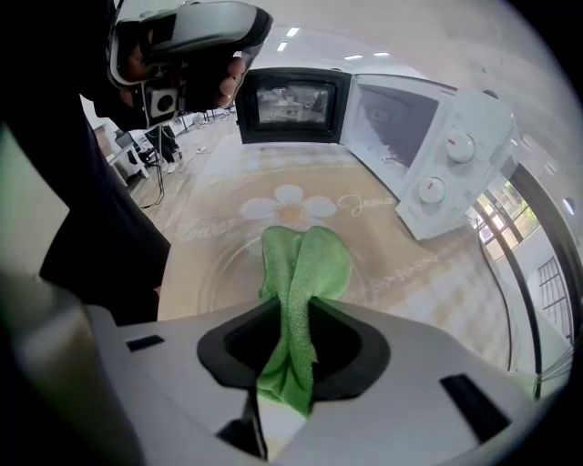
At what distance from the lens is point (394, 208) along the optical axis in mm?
265

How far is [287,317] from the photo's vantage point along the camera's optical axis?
9.8 cm

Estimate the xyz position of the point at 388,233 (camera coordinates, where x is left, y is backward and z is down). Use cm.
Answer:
(-17.1, -22.4, 0.4)

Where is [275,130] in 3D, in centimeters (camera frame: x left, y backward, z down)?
(6.5, -39.8, -33.6)

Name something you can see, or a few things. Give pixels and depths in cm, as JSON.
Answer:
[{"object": "green cloth", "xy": [305, 265], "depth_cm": 11.4}]

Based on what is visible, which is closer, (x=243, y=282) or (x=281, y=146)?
(x=243, y=282)

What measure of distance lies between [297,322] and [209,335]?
0.216 ft

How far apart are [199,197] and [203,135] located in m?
4.40

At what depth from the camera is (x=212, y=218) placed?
0.23m

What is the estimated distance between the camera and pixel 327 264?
11.7cm

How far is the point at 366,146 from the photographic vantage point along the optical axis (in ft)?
1.26

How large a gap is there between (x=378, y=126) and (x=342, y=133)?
15.6cm

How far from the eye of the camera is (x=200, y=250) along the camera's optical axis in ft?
0.64

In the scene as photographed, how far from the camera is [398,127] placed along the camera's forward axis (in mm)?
380

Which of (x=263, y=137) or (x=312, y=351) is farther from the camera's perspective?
(x=263, y=137)

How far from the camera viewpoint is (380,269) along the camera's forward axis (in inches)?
7.20

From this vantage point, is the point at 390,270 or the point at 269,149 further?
the point at 269,149

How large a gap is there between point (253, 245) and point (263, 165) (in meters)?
0.25
